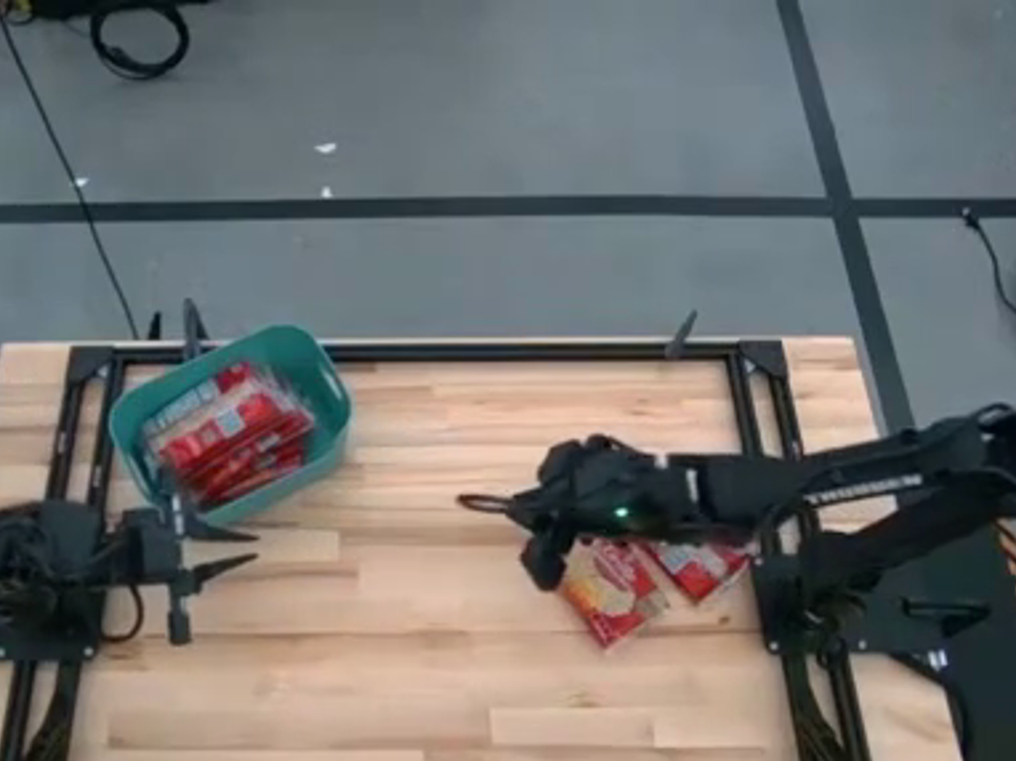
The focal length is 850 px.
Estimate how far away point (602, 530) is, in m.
0.85
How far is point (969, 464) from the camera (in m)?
0.67
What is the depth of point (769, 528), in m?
0.76
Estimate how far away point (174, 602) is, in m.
0.85
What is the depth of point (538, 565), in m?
0.83
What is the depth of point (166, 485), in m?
0.84
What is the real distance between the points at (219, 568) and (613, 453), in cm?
40.5
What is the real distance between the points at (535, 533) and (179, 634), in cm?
36.4
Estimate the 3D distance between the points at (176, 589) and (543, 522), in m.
0.38
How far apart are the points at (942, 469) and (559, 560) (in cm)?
34.0
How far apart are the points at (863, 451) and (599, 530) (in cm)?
24.8
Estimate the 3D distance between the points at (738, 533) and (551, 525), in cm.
19.0
